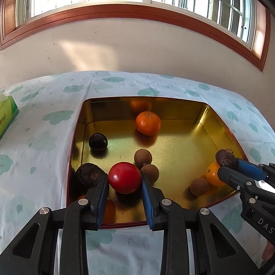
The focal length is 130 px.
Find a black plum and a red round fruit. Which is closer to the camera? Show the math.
Black plum: at (98, 140), depth ≈ 17.5 cm
Red round fruit: at (125, 177), depth ≈ 10.2 cm
Compare the depths: 10.2 < 17.5
Closer: red round fruit
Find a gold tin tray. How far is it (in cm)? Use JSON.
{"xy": [183, 148], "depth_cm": 19.9}
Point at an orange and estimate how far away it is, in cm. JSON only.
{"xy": [212, 174], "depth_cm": 14.2}
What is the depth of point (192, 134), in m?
0.222
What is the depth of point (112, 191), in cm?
15.0
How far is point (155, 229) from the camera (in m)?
0.063
